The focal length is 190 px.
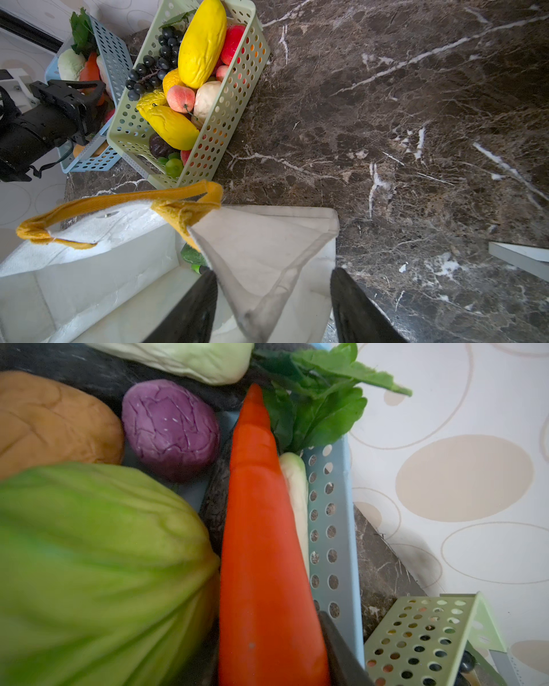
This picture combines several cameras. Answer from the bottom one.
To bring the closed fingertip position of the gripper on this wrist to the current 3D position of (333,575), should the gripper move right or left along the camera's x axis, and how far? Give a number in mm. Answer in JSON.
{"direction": "right", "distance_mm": 39}

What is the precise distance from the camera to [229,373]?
11.5 centimetres

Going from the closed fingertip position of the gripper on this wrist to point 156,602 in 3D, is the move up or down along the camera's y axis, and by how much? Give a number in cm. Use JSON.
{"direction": "up", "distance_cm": 2.7}

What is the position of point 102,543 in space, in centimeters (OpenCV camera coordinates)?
(-4.4, 0.7, 5.0)

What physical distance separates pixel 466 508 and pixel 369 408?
0.153 m

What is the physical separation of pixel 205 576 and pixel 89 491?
43mm

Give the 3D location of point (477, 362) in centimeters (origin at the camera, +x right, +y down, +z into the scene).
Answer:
(15.8, -10.9, 14.7)

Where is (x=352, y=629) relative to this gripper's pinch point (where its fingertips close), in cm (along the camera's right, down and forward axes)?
(4.3, 0.6, 0.8)

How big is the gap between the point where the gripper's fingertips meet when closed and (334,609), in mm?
42

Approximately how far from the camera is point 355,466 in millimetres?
251

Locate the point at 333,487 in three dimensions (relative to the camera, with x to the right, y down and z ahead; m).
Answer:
(0.042, -0.017, 0.134)

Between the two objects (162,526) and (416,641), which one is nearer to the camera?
(162,526)

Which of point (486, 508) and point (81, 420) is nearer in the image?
point (81, 420)

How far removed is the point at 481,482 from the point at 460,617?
12.7 centimetres

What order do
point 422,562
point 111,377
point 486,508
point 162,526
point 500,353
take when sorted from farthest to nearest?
point 422,562 → point 486,508 → point 500,353 → point 111,377 → point 162,526

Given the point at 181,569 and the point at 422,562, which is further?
the point at 422,562

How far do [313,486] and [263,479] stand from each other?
66 millimetres

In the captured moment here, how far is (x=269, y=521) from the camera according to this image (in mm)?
82

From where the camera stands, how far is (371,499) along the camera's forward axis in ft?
0.880

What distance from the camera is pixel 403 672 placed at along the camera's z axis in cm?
15.2

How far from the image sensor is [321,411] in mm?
143

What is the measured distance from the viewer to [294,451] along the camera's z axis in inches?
6.04

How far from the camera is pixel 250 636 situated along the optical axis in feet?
0.209

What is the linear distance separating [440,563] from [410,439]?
186mm

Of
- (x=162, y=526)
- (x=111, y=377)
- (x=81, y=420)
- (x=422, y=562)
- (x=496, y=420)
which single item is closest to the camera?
(x=162, y=526)

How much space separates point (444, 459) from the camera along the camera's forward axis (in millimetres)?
198

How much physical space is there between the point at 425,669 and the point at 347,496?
13.9 cm
